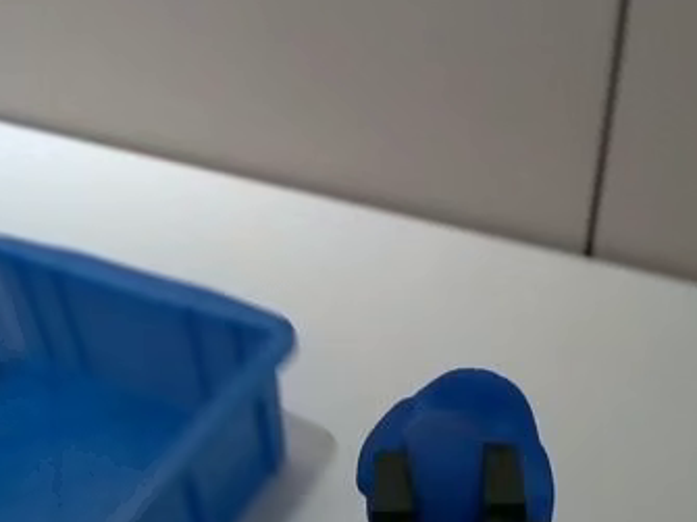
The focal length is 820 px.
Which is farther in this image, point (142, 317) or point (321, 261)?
point (321, 261)

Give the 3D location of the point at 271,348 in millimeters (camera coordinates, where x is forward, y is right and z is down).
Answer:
(328, -30, 35)

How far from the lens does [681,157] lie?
433 mm

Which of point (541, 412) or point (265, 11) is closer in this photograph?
point (541, 412)

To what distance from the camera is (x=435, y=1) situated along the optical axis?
459 mm

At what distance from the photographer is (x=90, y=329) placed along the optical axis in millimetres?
396

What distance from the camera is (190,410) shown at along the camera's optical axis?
0.392 meters

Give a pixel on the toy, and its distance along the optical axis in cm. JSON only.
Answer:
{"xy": [456, 439], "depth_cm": 16.7}

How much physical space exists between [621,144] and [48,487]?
33.5 cm

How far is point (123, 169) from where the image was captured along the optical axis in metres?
0.598

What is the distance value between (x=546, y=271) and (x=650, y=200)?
0.236ft

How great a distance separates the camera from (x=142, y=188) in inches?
22.75

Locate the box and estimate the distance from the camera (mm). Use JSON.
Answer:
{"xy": [113, 285], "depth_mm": 373}

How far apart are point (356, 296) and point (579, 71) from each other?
0.575 ft

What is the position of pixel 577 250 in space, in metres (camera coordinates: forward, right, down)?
(0.496, 0.141, -0.006)

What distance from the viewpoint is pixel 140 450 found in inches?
14.92

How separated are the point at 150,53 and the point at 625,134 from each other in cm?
32.7

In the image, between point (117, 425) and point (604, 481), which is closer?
point (604, 481)

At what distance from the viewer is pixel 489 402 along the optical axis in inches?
6.69
